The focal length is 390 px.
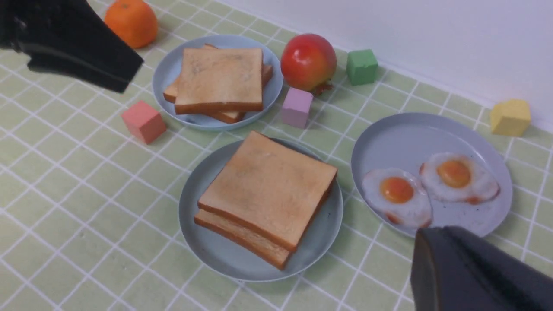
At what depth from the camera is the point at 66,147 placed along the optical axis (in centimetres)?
51.6

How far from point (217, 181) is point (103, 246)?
146 mm

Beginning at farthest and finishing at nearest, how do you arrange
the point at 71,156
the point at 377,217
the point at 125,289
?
the point at 71,156 > the point at 377,217 > the point at 125,289

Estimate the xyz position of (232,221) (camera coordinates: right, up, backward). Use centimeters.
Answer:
(-5.7, -6.5, -43.2)

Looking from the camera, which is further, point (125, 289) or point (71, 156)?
point (71, 156)

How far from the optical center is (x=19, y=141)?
52.2cm

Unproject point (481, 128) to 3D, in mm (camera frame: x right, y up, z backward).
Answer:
(266, 46, -534)

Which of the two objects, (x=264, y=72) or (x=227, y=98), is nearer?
(x=227, y=98)

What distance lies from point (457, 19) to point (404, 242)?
0.292m

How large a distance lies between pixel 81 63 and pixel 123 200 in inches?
8.94

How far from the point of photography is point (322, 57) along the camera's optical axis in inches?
20.38

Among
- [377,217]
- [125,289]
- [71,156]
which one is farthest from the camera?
[71,156]

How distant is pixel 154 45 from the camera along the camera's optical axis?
0.633 m

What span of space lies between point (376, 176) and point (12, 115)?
1.654ft

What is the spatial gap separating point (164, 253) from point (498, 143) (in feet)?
1.448

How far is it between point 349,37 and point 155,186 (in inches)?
14.42

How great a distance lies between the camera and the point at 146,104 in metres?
0.513

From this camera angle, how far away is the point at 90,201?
0.470m

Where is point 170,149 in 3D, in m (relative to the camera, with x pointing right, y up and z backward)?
(-0.149, 0.017, -0.514)

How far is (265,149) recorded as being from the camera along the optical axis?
45.8 centimetres

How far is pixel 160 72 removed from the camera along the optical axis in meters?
0.580

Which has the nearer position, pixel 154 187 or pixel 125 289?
pixel 125 289

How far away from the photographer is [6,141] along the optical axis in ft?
1.713
